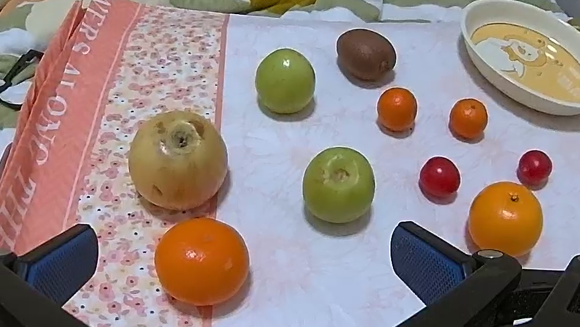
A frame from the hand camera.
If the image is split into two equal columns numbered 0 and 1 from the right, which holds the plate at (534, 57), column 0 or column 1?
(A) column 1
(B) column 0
B
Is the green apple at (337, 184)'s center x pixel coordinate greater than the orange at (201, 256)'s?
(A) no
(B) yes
B
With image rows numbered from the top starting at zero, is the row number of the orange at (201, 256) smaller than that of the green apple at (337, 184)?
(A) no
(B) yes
A
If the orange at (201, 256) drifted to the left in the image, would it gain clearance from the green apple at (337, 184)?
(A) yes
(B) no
A
